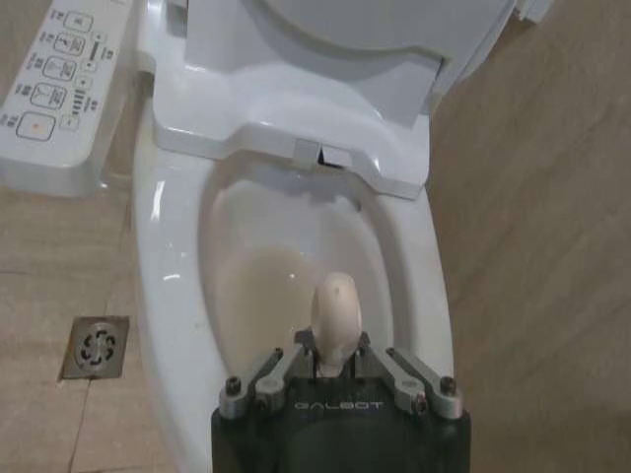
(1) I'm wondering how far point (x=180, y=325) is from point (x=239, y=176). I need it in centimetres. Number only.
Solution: 23.9
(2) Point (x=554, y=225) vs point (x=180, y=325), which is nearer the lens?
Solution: point (x=180, y=325)
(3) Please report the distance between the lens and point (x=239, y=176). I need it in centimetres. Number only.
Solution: 48.5
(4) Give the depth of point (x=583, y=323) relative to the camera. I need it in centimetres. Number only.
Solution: 53.9
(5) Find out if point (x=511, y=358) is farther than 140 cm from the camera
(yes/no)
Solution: No
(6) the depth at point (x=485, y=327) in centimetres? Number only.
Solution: 72.0
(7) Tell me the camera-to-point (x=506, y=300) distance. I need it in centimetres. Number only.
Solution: 67.6
